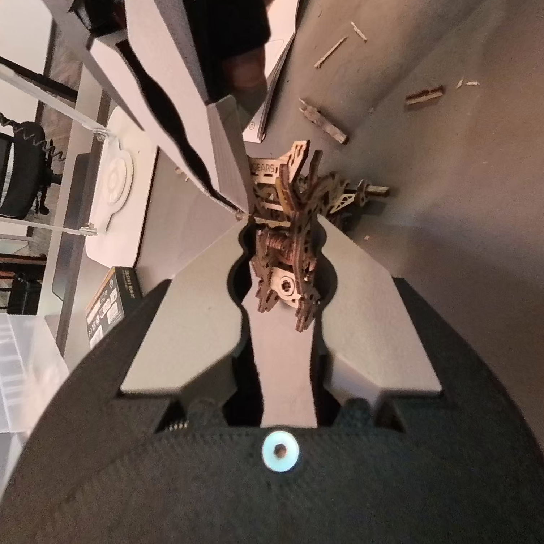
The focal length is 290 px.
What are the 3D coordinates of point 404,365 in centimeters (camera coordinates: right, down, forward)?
(3.1, 2.1, 6.8)

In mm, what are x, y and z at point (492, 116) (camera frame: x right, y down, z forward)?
(107, -76, 131)

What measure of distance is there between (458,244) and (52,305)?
0.63 m

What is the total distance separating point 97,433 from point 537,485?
0.08 metres

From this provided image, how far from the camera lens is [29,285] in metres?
1.67

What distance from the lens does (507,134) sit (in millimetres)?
127

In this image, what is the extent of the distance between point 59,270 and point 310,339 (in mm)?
531

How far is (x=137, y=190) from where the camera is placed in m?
0.36

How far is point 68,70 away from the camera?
10.092ft

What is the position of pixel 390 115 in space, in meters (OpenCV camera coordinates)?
(0.071, -0.094, 0.163)

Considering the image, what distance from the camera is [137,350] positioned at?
74 millimetres

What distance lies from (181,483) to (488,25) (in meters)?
0.22

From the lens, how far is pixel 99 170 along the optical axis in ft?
1.46

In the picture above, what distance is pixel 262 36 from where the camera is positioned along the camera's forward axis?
0.377 ft

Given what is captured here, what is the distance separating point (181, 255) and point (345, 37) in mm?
228

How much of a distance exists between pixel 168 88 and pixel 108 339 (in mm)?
100

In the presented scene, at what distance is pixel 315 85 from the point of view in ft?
0.65

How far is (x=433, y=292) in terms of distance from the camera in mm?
147
